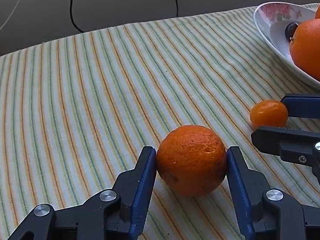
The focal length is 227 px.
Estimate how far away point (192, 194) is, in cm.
10.7
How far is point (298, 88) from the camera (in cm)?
20.5
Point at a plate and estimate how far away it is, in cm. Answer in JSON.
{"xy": [264, 22], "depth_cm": 23.6}
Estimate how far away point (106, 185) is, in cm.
12.0
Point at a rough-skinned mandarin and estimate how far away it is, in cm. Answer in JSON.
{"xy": [191, 161], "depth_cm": 10.2}
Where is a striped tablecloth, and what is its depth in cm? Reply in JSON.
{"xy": [66, 89], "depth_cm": 16.4}
